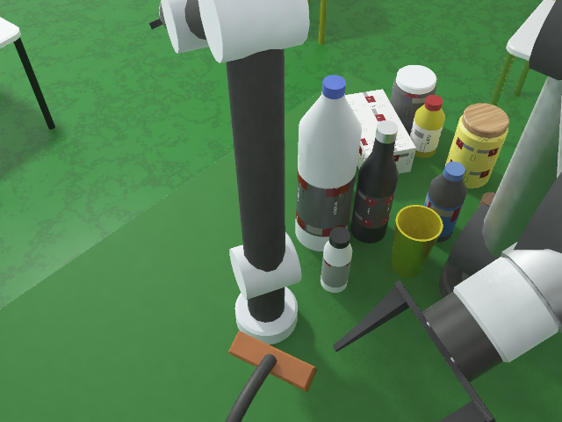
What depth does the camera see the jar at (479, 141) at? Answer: Somewhere near 95.9 cm.
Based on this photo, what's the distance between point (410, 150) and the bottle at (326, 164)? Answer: Estimated: 28.6 cm.
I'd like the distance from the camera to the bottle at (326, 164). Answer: Around 80.4 cm.
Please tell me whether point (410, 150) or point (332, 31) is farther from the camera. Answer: That's point (332, 31).
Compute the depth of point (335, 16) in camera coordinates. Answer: I'd estimate 297.6 cm.
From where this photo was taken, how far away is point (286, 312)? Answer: Maybe 84.7 cm.
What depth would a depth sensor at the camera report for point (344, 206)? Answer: Depth: 88.7 cm.
